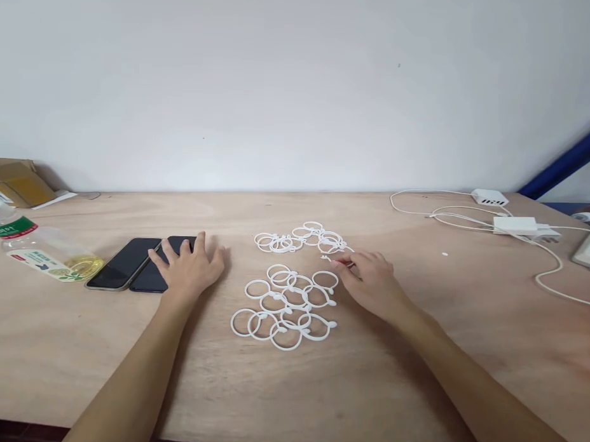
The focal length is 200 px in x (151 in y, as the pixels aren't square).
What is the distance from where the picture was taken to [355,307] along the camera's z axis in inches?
12.55

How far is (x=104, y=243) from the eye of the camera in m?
0.375

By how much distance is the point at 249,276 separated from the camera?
0.346 meters

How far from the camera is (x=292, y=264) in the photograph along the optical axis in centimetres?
37.8

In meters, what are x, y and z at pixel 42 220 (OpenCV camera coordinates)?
(-0.699, -0.003, 0.434)

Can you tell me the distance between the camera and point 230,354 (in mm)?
247

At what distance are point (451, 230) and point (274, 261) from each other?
1.372ft

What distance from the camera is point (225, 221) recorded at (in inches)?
19.05

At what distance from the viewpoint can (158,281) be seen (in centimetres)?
31.4

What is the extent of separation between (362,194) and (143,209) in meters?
0.654

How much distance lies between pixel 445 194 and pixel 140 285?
824mm

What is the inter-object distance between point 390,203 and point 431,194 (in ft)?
0.494

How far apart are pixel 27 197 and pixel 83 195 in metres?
0.128

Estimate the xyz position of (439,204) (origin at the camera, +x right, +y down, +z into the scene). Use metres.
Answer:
(0.383, -0.062, 0.611)

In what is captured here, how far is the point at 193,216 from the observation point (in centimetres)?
49.1

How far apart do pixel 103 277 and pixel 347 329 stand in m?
0.469

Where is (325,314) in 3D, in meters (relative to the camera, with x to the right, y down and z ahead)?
(0.042, 0.184, 0.306)

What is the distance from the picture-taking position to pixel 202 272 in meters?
0.297
